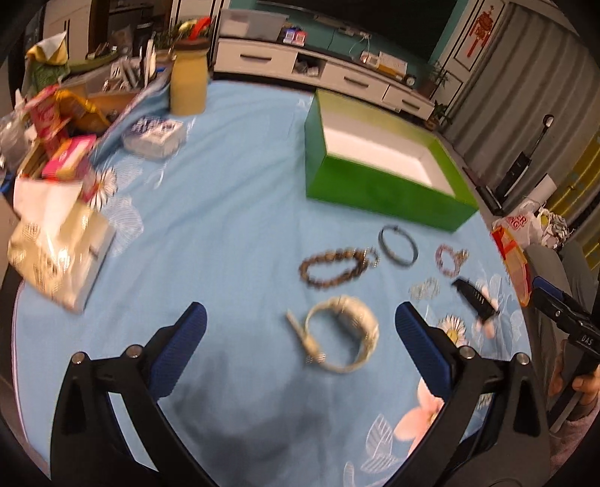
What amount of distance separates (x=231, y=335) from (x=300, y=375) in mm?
67

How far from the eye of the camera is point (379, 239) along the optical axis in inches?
10.94

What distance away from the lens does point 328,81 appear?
1551 mm

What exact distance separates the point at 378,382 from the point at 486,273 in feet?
1.023

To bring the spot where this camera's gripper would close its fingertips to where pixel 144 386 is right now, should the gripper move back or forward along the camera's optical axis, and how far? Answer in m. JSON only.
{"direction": "back", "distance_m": 0.086}

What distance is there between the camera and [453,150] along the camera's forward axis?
6.830ft

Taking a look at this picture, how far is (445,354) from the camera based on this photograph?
2.48 inches

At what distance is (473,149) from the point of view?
186.1 centimetres

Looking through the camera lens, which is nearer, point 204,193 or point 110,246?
point 110,246

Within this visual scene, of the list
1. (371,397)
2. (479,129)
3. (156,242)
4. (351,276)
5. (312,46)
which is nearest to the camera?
(371,397)

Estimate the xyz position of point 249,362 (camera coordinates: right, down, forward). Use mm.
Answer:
(-41, 100, 163)

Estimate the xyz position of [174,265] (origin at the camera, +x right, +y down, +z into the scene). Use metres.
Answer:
(-0.115, 0.025, 0.188)

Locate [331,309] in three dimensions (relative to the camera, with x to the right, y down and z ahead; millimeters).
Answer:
(28, 63, 193)

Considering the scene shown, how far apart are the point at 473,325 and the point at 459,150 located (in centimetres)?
266.6

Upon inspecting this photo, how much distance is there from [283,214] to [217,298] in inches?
4.72

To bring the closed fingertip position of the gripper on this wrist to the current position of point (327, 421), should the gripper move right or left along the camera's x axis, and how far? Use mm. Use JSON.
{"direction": "right", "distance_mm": 24}

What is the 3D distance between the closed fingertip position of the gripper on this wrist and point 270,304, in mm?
75

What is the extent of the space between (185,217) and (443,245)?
36.1 cm

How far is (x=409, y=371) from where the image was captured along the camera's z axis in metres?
0.189

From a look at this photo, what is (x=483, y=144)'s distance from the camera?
1718 mm

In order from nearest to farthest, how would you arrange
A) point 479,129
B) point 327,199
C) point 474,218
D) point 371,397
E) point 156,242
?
point 371,397
point 156,242
point 327,199
point 474,218
point 479,129

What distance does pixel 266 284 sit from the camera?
206mm

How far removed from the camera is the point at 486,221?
1.376 m

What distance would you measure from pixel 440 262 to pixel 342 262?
0.166 m

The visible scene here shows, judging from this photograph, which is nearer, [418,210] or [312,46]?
[418,210]

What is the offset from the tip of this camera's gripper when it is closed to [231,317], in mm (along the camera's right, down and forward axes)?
(-58, 32, 49)

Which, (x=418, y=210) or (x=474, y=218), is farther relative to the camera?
(x=474, y=218)
